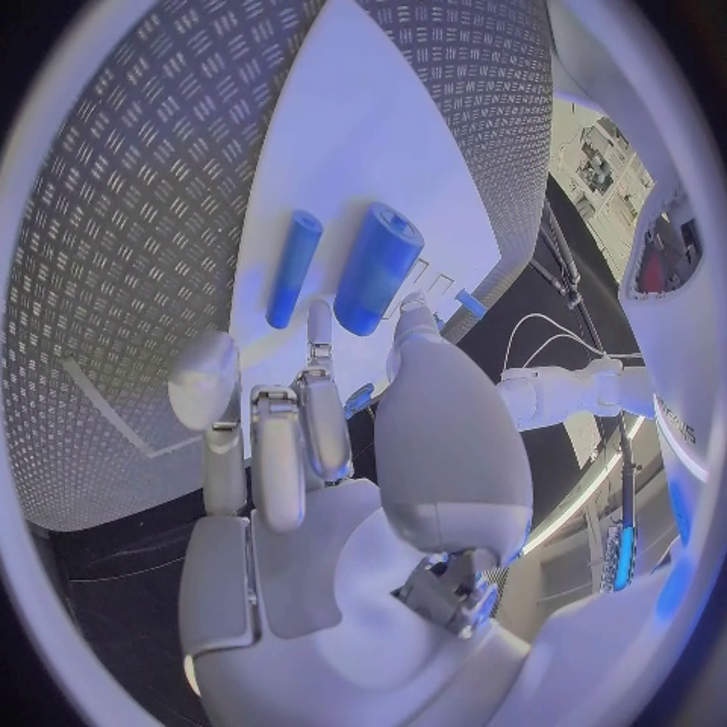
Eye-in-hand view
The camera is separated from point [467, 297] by 25.3 cm.
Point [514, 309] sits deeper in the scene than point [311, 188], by 54.8 cm.
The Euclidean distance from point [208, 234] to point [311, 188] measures 4.6 cm.
